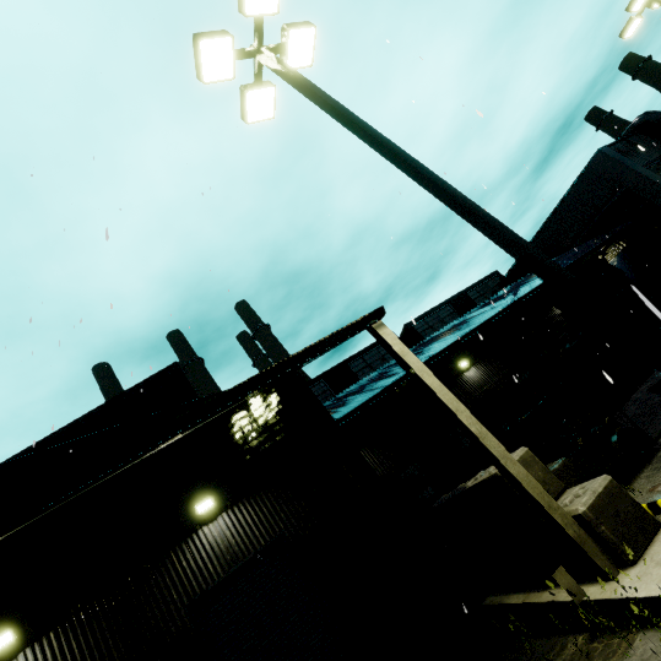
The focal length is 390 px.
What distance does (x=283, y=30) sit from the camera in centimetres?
731

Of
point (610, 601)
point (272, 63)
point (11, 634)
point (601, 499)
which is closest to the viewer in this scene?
point (610, 601)

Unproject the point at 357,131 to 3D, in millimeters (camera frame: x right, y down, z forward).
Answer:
(407, -3029, 6056)

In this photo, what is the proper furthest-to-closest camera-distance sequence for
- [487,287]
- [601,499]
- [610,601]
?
[487,287]
[601,499]
[610,601]

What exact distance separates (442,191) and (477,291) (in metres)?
28.0

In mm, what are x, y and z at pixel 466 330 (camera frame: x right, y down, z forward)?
(5814, 18, 17078)

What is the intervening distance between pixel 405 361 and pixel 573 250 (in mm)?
24497

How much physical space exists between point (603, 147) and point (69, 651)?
3377 cm

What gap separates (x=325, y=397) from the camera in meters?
23.8

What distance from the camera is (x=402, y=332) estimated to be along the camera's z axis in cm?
2855

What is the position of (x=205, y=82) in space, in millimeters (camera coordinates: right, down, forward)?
(-2224, -4390, 6929)

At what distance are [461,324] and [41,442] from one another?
18.4m

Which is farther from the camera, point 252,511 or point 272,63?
point 252,511

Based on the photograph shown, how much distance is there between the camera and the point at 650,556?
583 centimetres

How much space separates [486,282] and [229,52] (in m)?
29.1

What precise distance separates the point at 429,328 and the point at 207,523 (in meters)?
21.3

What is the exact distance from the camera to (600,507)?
247 inches

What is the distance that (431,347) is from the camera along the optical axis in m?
18.1

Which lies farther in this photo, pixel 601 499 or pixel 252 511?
pixel 252 511

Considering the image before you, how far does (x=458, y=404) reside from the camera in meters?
7.29

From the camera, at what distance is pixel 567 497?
6.90 metres

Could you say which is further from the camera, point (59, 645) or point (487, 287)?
point (487, 287)

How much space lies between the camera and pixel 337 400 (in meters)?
18.2
